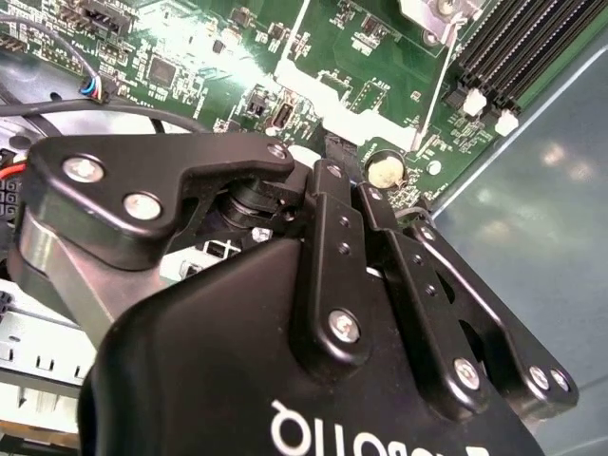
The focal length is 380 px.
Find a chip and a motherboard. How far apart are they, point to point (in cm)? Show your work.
Chip: at (161, 75), depth ≈ 17.7 cm
Motherboard: at (311, 73), depth ≈ 17.6 cm
Difference across the image ≈ 7.0 cm
Depth difference = 17.7 - 17.6 = 0.1 cm
Straight-line distance = √(difference across the image² + depth difference²) = √(7.0² + 0.1²) = 7.0 cm
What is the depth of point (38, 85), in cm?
19.2
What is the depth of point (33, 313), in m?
0.17
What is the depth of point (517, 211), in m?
0.19
